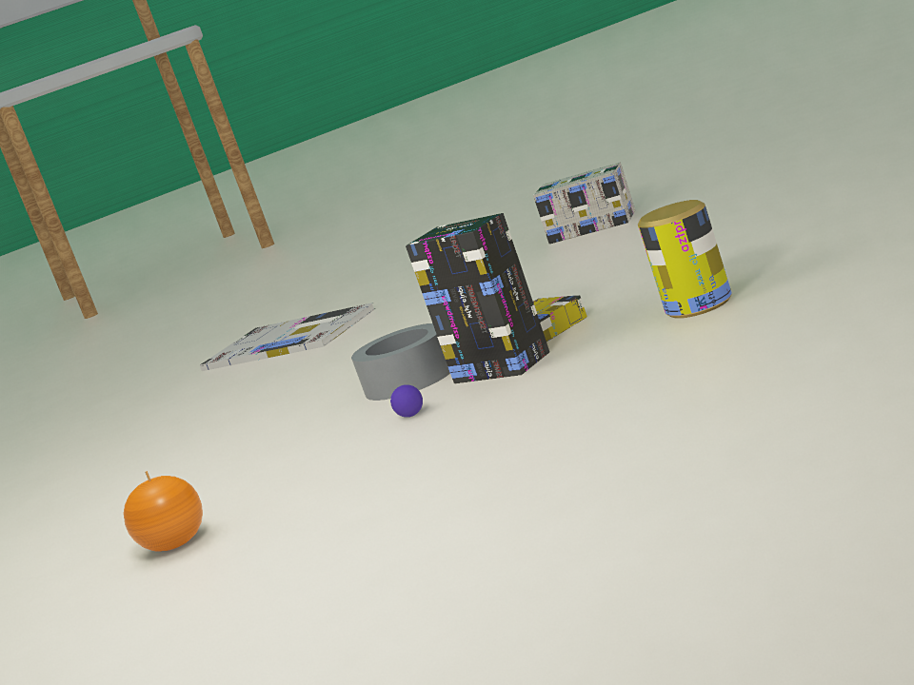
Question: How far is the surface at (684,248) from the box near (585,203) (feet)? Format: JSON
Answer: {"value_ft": 2.0}

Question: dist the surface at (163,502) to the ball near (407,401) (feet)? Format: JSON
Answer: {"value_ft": 1.0}

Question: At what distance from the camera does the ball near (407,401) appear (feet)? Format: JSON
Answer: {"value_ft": 5.3}

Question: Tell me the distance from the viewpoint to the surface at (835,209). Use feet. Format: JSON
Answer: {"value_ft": 6.1}

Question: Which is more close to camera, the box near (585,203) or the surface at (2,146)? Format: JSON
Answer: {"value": "box near (585,203)"}

